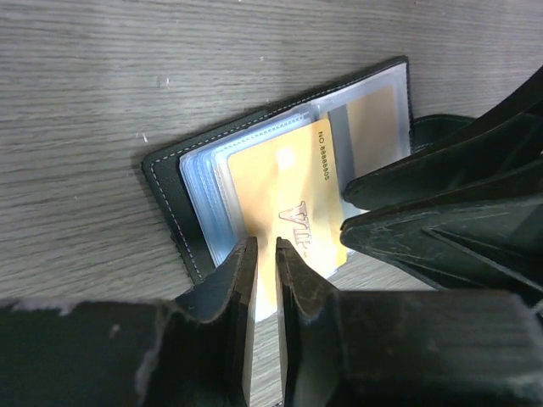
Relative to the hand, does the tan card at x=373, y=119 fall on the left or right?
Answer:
Right
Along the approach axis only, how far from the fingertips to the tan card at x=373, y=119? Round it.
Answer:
Approx. 0.07 m
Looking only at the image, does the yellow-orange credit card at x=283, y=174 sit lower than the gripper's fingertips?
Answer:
No
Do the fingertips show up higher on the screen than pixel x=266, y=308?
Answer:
Yes
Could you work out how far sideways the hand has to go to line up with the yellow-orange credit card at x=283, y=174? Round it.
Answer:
Right 0.01 m
